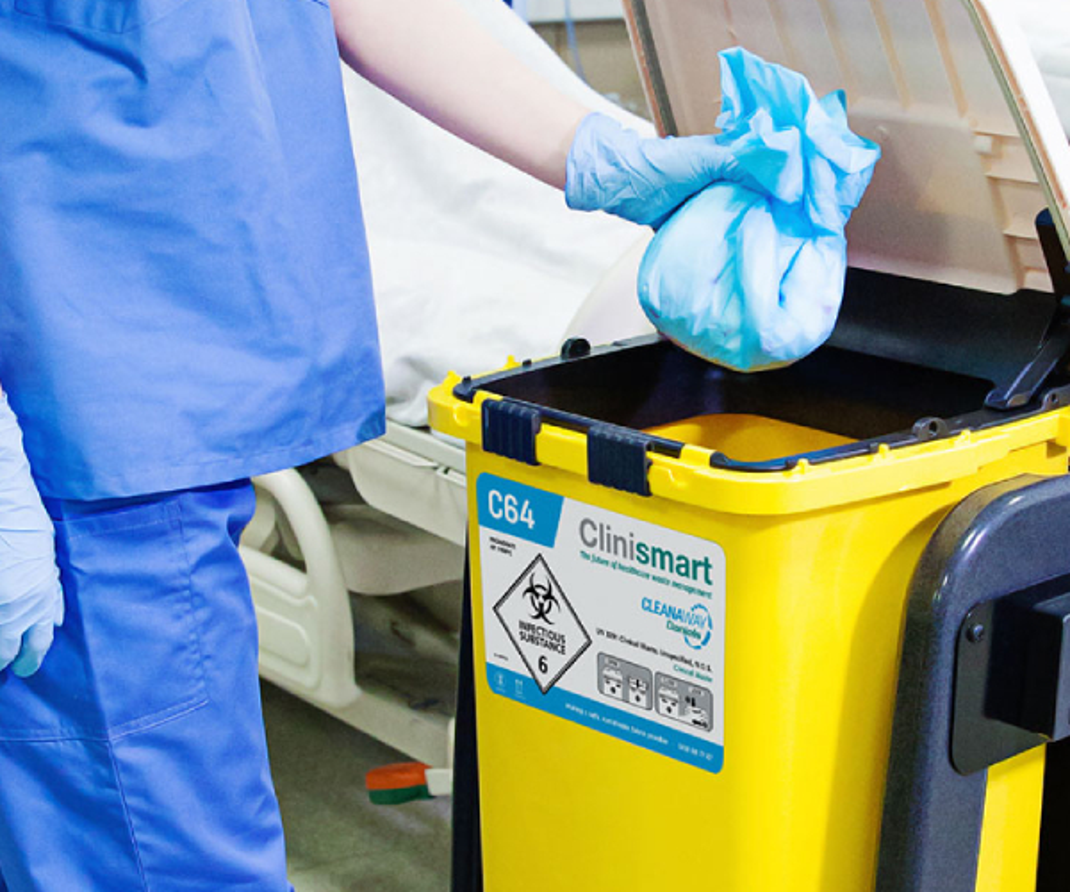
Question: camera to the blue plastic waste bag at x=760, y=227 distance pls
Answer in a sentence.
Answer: It's roughly 1.59 m from the lens.

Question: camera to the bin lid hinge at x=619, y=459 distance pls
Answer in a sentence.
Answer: It's roughly 1.60 m from the lens.

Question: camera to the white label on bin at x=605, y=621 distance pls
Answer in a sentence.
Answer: It's roughly 1.67 m from the lens.

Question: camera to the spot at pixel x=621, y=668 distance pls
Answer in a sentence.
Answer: It's roughly 1.67 m from the lens.

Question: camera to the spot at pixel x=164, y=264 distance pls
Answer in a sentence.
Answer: It's roughly 1.67 m from the lens.

